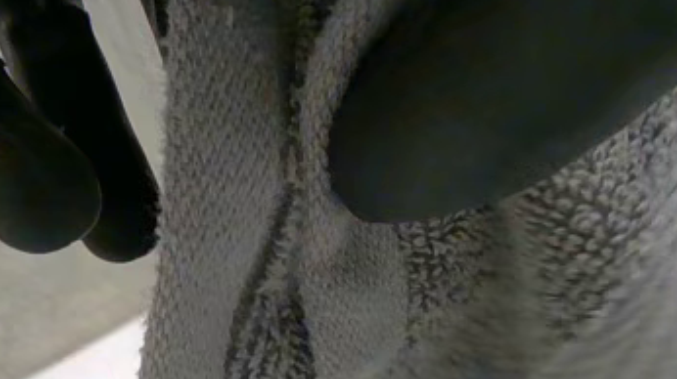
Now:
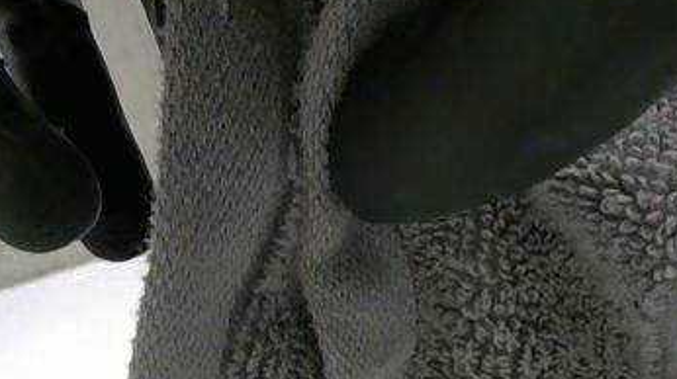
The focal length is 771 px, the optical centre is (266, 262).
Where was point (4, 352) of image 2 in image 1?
out of view
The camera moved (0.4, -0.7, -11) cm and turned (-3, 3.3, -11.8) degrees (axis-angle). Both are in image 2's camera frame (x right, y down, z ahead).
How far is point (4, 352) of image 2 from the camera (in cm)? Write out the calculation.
Same point in image 1: out of view, so can't triangulate
Estimated depth ≈ 55.2 cm
